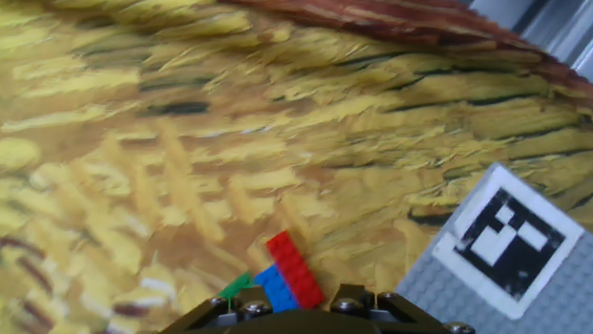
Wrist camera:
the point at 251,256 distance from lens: 30.5 cm.
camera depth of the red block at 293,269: 29.5 cm.
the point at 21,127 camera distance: 32.5 cm.
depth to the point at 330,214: 30.4 cm.
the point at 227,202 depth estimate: 31.0 cm.
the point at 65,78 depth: 32.6 cm.
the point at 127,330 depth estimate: 30.5 cm.
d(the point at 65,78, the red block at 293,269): 20.0 cm.
